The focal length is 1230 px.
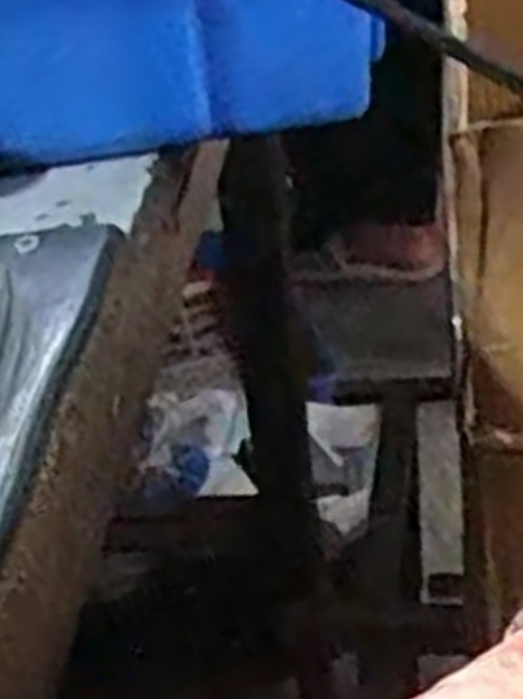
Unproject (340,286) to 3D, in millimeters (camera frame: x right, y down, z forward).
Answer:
(107, -84, 1716)

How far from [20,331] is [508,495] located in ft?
1.263

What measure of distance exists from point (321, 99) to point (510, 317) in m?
0.195

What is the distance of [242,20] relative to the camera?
388 mm

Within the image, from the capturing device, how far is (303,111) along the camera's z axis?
0.416m

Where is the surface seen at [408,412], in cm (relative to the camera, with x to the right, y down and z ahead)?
(12.3, 5.4, 105.0)

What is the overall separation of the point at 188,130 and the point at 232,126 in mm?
15

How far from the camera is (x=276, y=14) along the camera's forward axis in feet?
1.281

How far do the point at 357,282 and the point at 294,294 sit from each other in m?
0.107

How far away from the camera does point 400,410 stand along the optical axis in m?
1.046

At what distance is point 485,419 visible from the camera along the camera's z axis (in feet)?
1.990

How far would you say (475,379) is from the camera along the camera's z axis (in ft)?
1.981

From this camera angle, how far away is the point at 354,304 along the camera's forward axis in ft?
5.685

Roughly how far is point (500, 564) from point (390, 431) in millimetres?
407

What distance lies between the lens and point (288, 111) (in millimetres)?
414

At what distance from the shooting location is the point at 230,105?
40.7 cm

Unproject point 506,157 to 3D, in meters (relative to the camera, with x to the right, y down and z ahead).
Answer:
(0.103, -0.081, 0.545)

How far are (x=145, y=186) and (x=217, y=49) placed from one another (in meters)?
0.047
